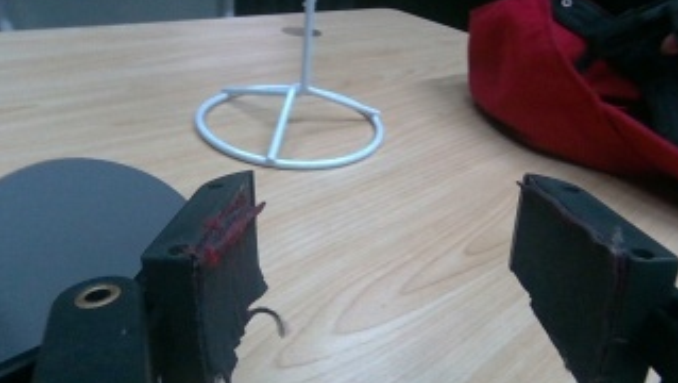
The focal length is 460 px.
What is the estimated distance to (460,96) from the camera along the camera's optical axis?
1.459ft

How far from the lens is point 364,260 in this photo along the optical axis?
22.7cm

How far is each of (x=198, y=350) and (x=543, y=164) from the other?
1.053 feet

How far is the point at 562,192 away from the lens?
0.09m

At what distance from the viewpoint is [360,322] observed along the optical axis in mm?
194

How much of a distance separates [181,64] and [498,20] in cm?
28.1

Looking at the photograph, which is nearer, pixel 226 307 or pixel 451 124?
pixel 226 307

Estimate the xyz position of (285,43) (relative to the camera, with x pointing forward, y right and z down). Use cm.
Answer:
(52.9, -6.1, -16.9)

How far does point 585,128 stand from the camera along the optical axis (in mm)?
321

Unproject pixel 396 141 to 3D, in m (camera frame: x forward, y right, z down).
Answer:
(0.343, 0.043, -0.037)

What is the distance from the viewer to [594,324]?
0.08 metres

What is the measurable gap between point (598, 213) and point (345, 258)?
153 millimetres

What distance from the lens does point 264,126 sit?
13.32 inches

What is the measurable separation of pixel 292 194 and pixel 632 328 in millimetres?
211

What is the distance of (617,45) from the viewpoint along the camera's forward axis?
0.36 metres

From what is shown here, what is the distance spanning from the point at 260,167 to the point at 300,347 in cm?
13.9

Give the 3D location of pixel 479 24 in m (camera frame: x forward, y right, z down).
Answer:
(0.383, 0.117, -0.139)

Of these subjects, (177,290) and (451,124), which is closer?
(177,290)

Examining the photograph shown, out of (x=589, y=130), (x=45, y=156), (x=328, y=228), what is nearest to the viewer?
(x=328, y=228)

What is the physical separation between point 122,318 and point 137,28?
524mm

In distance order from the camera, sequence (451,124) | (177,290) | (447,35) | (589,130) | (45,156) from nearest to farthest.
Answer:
(177,290) < (45,156) < (589,130) < (451,124) < (447,35)

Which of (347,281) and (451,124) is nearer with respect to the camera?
(347,281)

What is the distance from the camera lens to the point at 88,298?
68 millimetres
